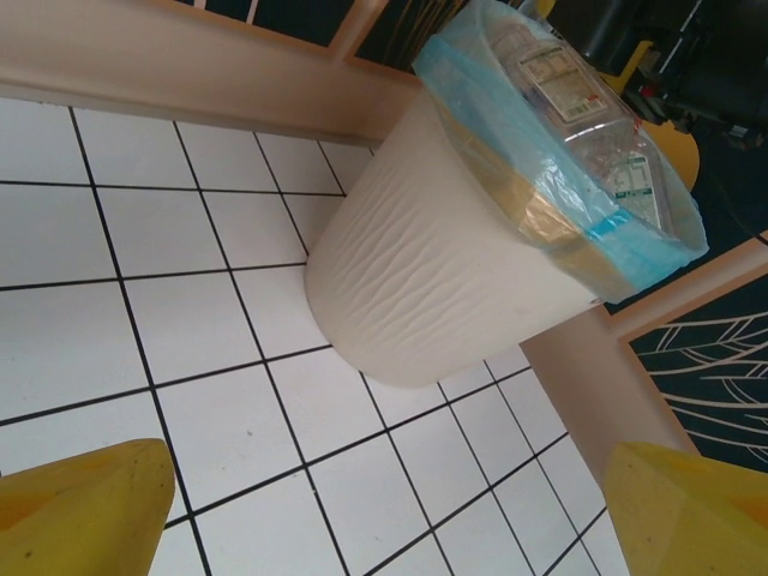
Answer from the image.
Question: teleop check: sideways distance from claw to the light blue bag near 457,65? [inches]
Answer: 1.9 in to the right

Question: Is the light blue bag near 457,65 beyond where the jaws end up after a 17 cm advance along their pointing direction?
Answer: yep

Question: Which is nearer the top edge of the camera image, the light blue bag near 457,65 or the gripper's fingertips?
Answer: the light blue bag near 457,65

